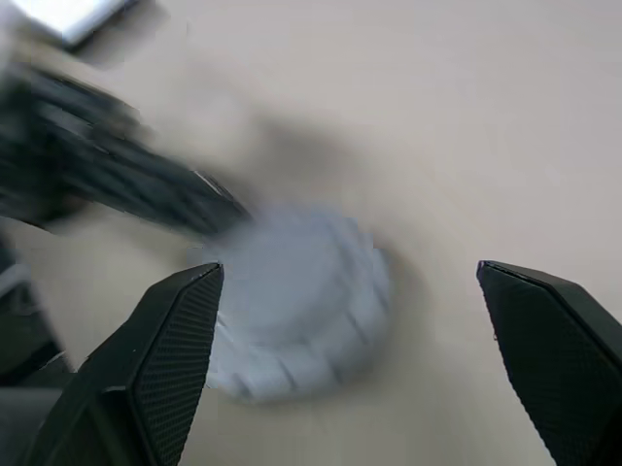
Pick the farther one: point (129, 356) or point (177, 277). point (177, 277)
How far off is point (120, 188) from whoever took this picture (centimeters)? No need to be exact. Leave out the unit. 17
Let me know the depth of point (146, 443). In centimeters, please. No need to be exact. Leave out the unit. 6
